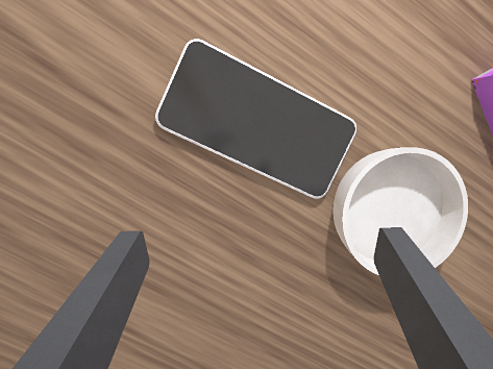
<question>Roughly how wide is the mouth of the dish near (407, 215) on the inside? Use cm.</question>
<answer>10 cm</answer>
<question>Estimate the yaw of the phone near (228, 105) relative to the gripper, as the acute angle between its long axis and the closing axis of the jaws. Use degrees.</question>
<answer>26 degrees</answer>
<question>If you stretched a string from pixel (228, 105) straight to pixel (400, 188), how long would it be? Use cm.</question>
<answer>16 cm</answer>
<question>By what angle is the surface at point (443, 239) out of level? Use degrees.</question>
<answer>86 degrees</answer>
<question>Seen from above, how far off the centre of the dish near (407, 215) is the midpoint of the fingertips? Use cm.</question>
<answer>14 cm</answer>
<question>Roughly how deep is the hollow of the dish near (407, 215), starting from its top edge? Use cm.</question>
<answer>2 cm</answer>
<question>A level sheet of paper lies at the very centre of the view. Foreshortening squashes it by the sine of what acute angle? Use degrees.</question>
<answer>80 degrees</answer>
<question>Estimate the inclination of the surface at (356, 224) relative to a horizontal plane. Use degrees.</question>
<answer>0 degrees</answer>
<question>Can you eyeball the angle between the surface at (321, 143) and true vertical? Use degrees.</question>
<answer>90 degrees</answer>
